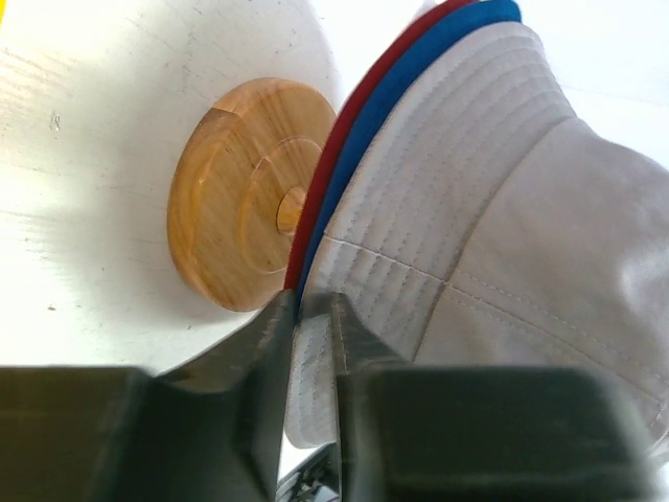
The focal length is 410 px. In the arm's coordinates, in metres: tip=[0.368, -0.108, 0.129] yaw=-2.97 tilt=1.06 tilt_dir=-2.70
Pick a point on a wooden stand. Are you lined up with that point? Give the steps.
Wooden stand: at (252, 152)
Where the gripper would land if lowered vertically: (311, 301)
Error right in the picture ≈ 0.073 m (measured parallel to the ground, though from here the point appears left of the landing spot)
Error up in the picture ≈ 0.012 m
Picture right, in the arm's axes = (cos(yaw), sin(yaw)) = (cos(-2.97), sin(-2.97)) = (-0.985, -0.171)
Picture up, in the arm's axes = (-sin(yaw), cos(yaw)) = (0.171, -0.985)
Move = error right * picture right + error up * picture up = 0.073 * (-0.985, -0.171) + 0.012 * (0.171, -0.985) = (-0.070, -0.024) m
Goal = tip + move = (0.368, -0.108) + (-0.070, -0.024) = (0.298, -0.132) m
Length of the move = sqrt((-0.070)^2 + (-0.024)^2) = 0.074 m
Lined up (within 0.02 m)? 0.074 >= 0.02, so no
